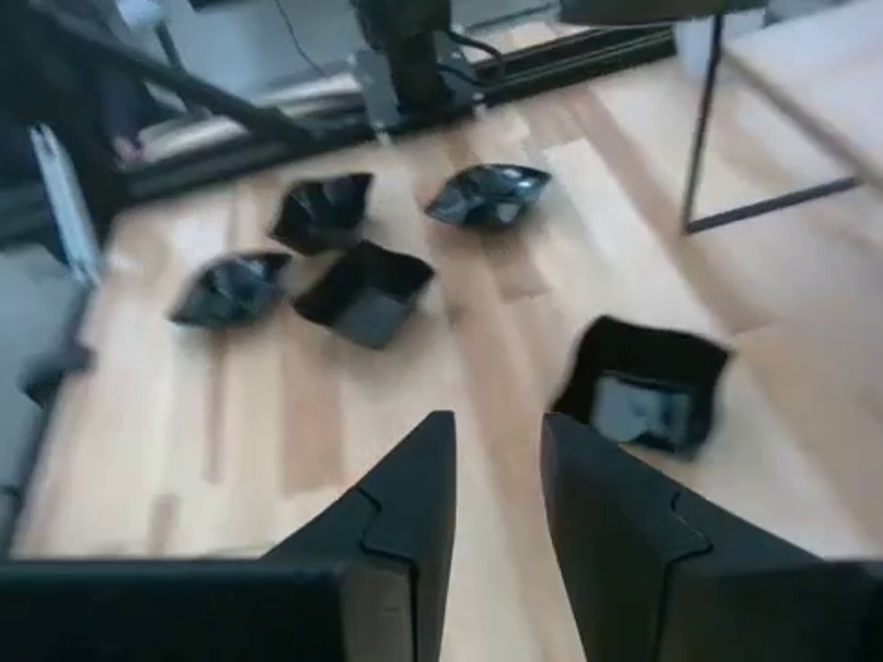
Q1. Measured only along the gripper's pointing direction, how far away from the fingertips is the glossy black dish at pixel (361, 300) in cm?
A1. 35.7 centimetres

Q2. how much do we shift the wrist sideways to center the fingers on the glossy black dish at pixel (361, 300)
Give it in cm.
A2. Left by 7.4 centimetres

